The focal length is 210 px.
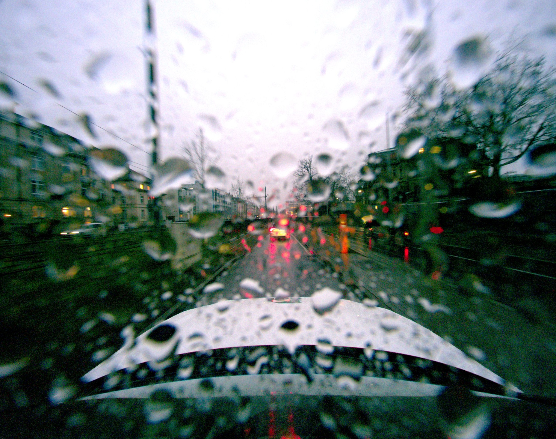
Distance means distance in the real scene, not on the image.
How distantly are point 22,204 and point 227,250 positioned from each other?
4102 centimetres

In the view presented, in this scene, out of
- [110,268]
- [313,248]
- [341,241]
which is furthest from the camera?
[313,248]

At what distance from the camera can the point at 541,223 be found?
8.95 m

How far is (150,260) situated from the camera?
24.9ft

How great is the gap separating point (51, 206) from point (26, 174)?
17.8ft

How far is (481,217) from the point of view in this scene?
1163cm

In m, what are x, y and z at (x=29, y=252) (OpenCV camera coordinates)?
(-13.92, 1.85, 11.46)

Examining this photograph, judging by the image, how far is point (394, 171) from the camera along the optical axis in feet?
205

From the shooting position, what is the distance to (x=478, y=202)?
11673 millimetres

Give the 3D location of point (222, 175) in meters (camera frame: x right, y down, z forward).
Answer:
(-3.21, -2.27, 11.24)

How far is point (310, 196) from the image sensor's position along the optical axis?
69.0 meters

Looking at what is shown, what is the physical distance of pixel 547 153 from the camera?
4104 cm

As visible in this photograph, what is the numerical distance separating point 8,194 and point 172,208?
148 ft

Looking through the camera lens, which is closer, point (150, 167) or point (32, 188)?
point (150, 167)

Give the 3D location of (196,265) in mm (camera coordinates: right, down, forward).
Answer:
(-2642, 1450, 6462)

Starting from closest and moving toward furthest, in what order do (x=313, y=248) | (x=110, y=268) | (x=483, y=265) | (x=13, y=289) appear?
(x=13, y=289), (x=483, y=265), (x=110, y=268), (x=313, y=248)

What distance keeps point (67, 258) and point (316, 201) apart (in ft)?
207

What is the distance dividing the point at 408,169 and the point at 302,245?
193ft

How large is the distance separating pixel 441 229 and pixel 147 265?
56.9 feet

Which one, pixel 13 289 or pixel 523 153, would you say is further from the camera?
pixel 523 153

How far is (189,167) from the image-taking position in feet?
34.9

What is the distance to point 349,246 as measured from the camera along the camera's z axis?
8.89m

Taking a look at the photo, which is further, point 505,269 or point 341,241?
point 341,241
